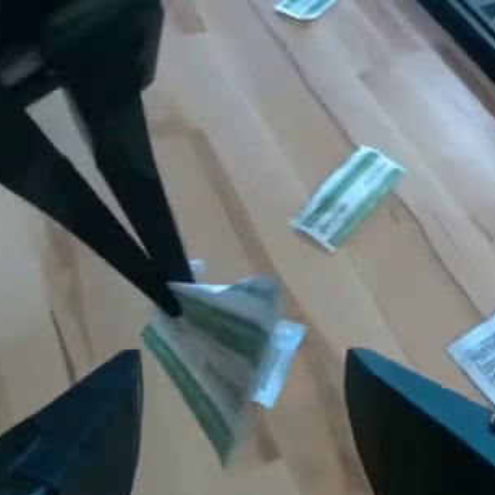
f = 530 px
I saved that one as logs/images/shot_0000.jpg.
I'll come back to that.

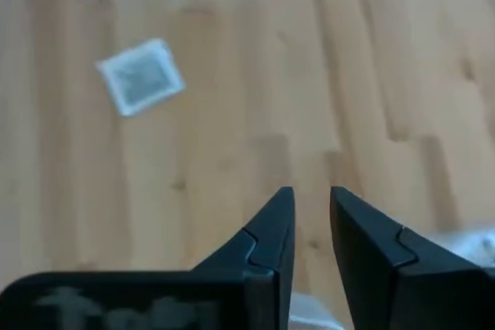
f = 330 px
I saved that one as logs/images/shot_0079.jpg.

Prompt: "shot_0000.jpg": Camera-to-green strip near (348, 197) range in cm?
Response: The depth is 34.0 centimetres.

